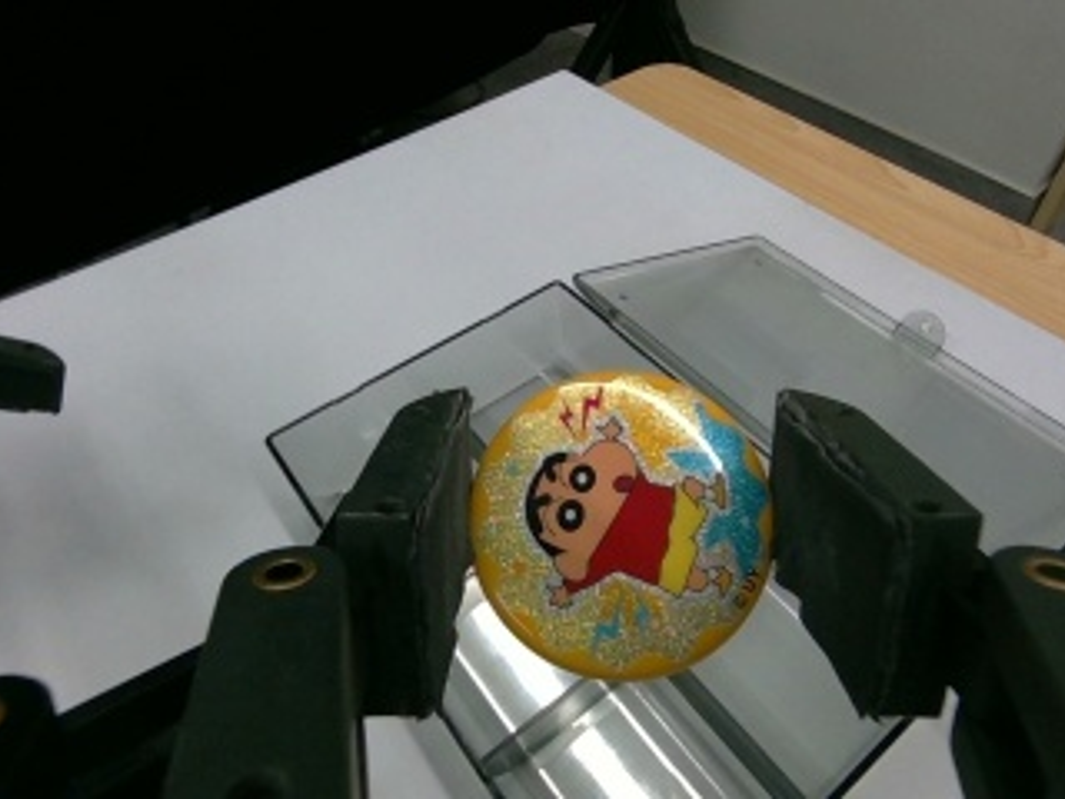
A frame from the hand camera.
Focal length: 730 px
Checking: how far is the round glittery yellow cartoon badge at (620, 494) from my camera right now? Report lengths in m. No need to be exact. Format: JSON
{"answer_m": 0.09}

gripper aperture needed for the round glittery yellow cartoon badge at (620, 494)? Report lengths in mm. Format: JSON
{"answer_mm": 36}

